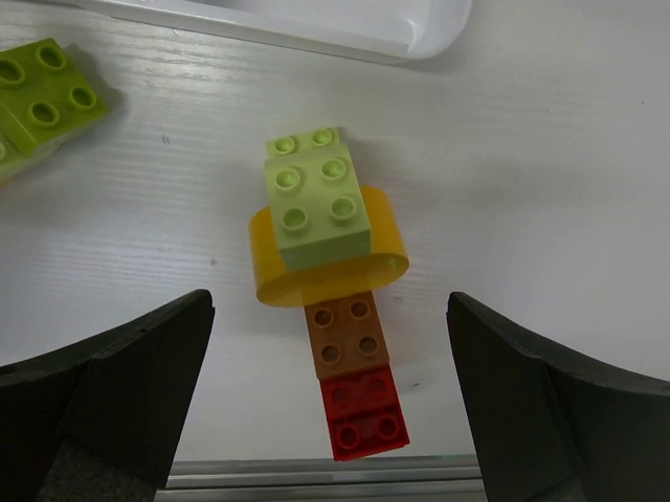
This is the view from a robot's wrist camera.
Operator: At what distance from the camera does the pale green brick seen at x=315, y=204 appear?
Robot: 138 mm
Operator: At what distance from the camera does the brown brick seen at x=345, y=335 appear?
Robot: 174 mm
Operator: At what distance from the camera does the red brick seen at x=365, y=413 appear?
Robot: 170 mm
